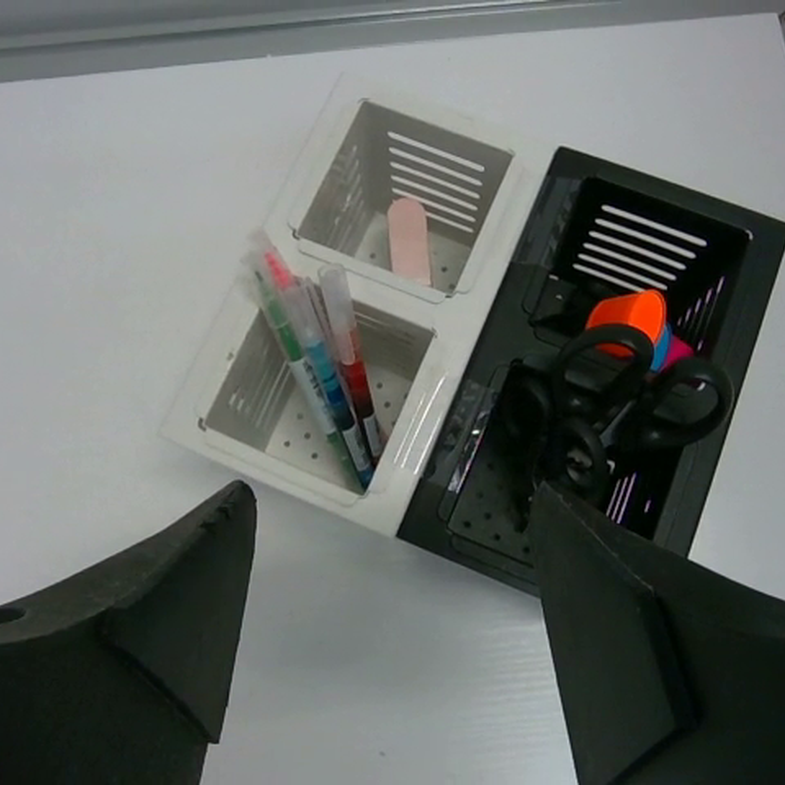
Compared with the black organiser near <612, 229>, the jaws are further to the left in the image.
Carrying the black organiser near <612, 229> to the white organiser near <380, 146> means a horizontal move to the left in the frame.
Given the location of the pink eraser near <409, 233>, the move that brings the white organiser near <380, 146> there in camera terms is 1.5 cm to the right, 3.6 cm down and 2.9 cm forward.
